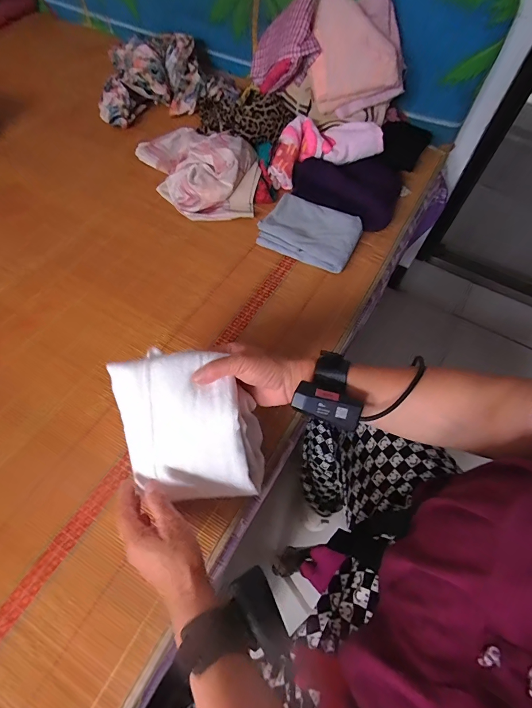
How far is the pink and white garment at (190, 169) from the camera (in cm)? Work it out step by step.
Edge pixels: (135, 156), (257, 156)
Actual size ≈ 26.0 cm
Apparent size = 257 - 135 = 122 px
Focal length ≈ 350 px
Distance = focal length · actual size / apparent size = 350 · 26.0 / 122 = 74.6 cm
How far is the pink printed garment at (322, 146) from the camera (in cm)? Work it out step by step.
Edge pixels: (268, 174), (381, 127)
Actual size ≈ 26.1 cm
Apparent size = √((381 - 268)² + (174 - 127)²) = 122 px
Distance = focal length · actual size / apparent size = 350 · 26.1 / 122 = 74.9 cm
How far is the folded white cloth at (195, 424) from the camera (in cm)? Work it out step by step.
Edge pixels: (122, 423), (259, 423)
Actual size ≈ 16.1 cm
Apparent size = 259 - 122 = 137 px
Distance = focal length · actual size / apparent size = 350 · 16.1 / 137 = 41.1 cm
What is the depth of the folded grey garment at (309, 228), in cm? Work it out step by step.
Edge pixels: (259, 221), (352, 254)
Actual size ≈ 19.7 cm
Apparent size = √((352 - 259)² + (254 - 221)²) = 99 px
Distance = focal length · actual size / apparent size = 350 · 19.7 / 99 = 69.6 cm
